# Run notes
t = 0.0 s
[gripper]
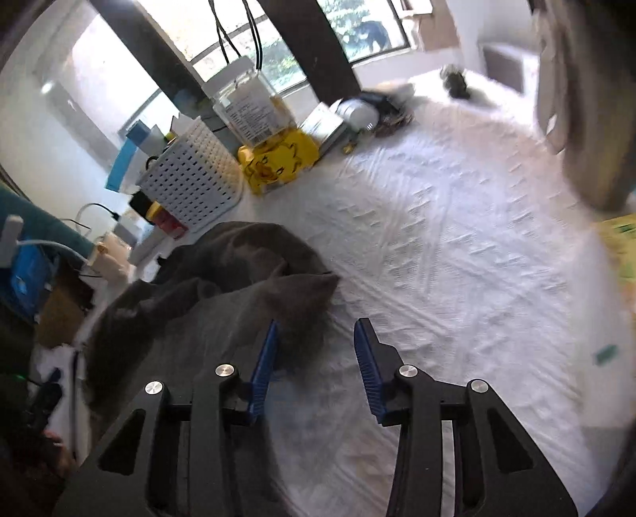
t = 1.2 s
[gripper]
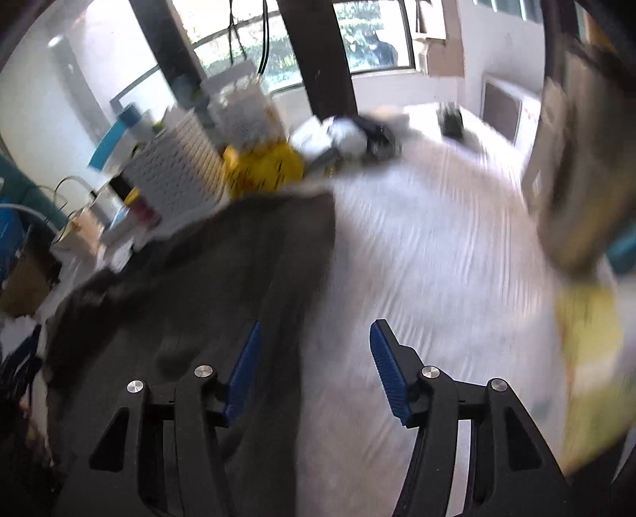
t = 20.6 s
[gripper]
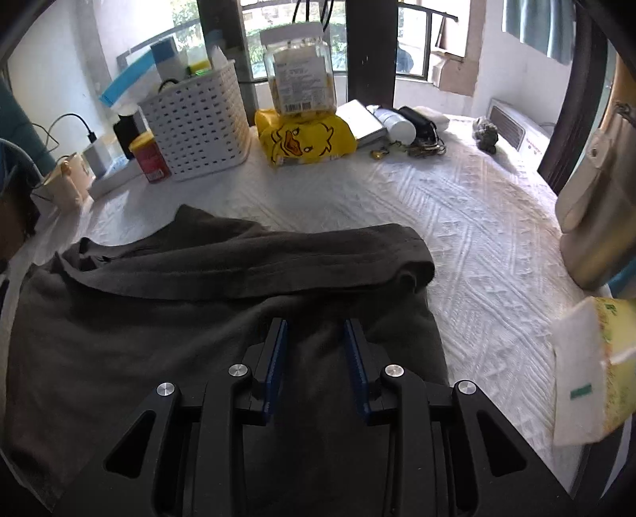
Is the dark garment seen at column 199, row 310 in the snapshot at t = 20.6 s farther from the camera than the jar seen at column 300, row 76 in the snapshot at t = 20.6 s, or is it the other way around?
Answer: The jar.
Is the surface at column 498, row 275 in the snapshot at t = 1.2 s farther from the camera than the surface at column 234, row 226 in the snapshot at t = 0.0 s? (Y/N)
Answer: N.
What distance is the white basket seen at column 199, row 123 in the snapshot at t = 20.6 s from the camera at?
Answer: 202mm.
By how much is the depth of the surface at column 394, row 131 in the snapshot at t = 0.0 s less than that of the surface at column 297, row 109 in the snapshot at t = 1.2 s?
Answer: 1313mm.
